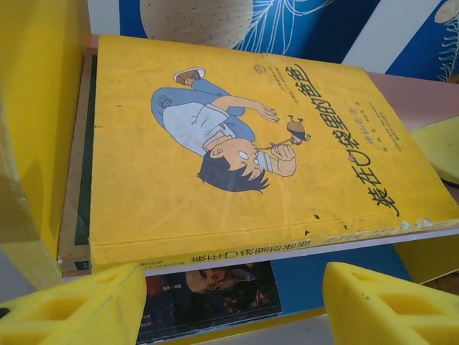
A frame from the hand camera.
- Of the two sideways gaps around the pink top board at (423, 100), is the gap to the left border the smaller one?
= no
- With the camera held level facing south, which way from centre lies the pink top board at (423, 100), east or west?
= west
